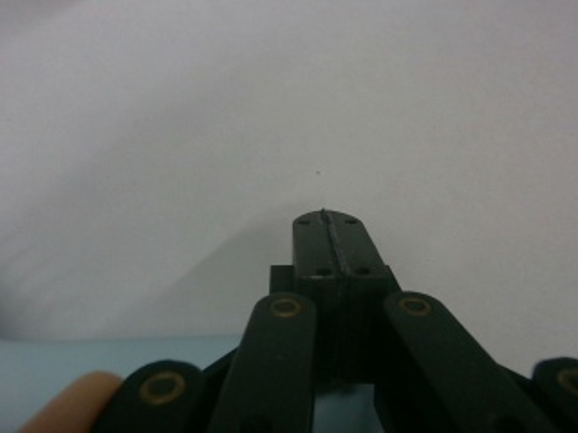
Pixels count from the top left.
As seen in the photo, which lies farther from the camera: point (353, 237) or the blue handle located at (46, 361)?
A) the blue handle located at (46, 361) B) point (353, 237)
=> A
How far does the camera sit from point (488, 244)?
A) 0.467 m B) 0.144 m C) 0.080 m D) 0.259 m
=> B
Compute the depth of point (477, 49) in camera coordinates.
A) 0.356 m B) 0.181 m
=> B
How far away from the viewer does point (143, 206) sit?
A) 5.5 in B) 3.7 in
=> A
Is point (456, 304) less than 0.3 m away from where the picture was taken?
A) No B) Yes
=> B
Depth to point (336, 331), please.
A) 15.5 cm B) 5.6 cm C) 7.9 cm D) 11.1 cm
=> C
